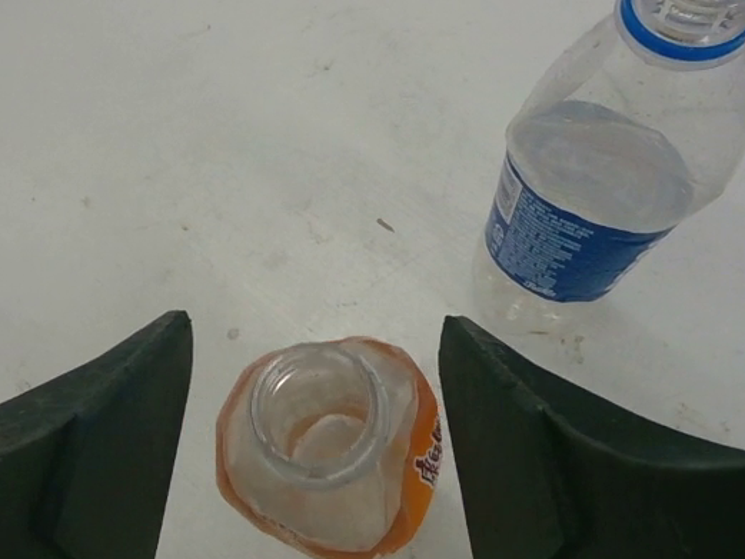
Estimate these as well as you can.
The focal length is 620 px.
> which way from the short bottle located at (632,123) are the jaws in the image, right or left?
left
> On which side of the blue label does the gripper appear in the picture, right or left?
left
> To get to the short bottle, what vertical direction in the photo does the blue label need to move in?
up
